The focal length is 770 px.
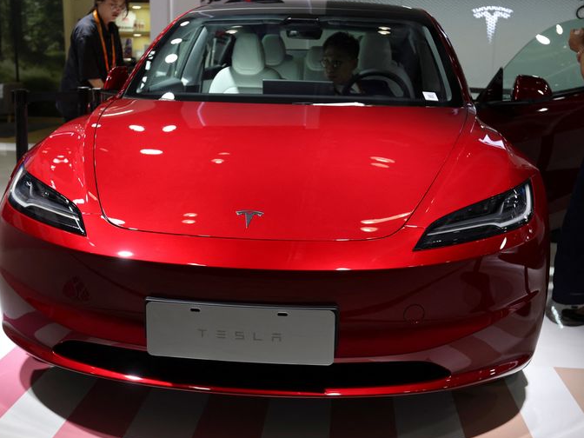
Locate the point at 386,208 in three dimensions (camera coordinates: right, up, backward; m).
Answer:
(0.21, 0.02, -1.68)

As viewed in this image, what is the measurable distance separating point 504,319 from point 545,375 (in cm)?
69

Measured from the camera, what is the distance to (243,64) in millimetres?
2656

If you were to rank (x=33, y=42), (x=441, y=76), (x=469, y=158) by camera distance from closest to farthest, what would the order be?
(x=469, y=158)
(x=441, y=76)
(x=33, y=42)

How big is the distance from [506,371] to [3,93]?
29.9ft

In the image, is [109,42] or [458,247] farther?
[109,42]

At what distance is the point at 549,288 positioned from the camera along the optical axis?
3177 mm

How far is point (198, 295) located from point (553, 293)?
1.57 m

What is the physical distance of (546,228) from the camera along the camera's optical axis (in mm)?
1797

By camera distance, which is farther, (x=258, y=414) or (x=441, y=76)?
(x=441, y=76)

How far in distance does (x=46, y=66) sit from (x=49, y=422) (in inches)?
389

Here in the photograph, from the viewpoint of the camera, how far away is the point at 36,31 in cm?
1087

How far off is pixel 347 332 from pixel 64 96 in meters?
2.74

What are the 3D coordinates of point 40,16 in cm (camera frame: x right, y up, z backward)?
(-350, 281, -1083)

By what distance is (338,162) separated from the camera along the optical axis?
1852mm

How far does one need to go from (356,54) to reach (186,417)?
51.9 inches

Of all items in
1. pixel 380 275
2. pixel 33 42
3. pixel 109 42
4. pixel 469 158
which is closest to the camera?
pixel 380 275

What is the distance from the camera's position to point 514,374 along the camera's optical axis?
223 cm

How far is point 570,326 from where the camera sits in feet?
8.83

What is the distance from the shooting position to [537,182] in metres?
1.87

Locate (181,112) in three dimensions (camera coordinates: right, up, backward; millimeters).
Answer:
(-315, 303, -2201)

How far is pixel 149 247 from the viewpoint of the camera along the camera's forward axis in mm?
1578
